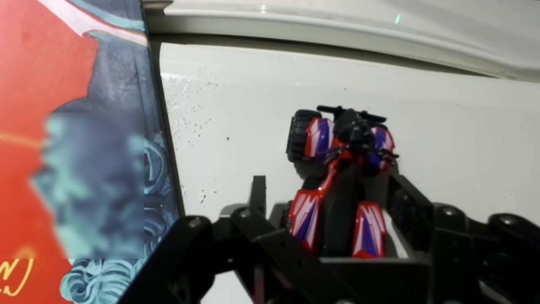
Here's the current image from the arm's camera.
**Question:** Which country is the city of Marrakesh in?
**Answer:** Morocco

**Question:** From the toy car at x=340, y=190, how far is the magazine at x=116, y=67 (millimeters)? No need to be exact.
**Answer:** Just about 151mm.

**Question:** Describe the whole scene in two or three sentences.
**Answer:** A toy quad bike with black wheels is on a white surface, between the black fingers of a gripper. On the left is a flat item with a red and blue printed cover, part of which looks blurred. A raised white edge runs along the top of the view.

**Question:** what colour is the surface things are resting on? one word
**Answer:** White

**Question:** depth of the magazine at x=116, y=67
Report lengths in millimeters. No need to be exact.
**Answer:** 189mm or so.

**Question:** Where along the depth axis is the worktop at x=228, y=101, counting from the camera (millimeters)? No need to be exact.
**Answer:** 195mm from the camera.

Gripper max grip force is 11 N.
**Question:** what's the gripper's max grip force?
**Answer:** The gripper's max grip force is 11 N.

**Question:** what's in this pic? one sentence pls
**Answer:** A red, white and blue toy quad bike sits between black gripper fingers, with a red and blue printed cover off to the left.

